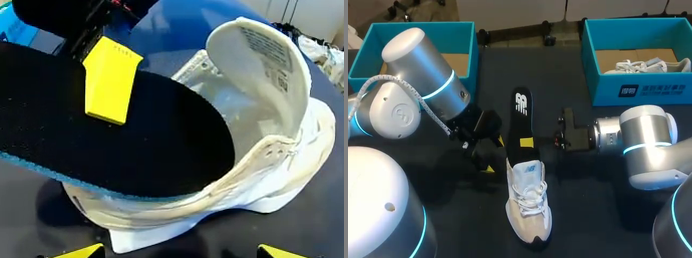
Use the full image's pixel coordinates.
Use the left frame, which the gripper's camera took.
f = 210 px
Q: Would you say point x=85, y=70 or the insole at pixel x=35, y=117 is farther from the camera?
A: point x=85, y=70
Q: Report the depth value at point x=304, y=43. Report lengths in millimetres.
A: 1764
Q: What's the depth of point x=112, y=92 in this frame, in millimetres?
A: 95
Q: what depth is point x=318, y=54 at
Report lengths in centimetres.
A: 171.5
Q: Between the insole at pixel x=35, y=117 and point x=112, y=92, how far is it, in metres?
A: 0.037
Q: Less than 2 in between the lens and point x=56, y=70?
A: No.
